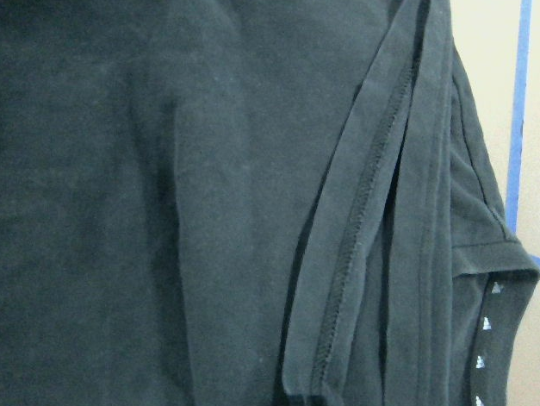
**Question:** i need the depth for the spot at <421, 342>
**Answer:** The spot at <421, 342> sits about 186 mm away.

**Question:** Can you tell how far the spot at <111, 63> is from the camera?
**Answer:** Close to 160 mm.

**Question:** does the spot at <407, 217> exceed 400 mm in distance from the camera
**Answer:** no

**Question:** Which one is more in the foreground, the spot at <302, 354> or the spot at <448, 34>?
**Answer:** The nearer one is the spot at <302, 354>.

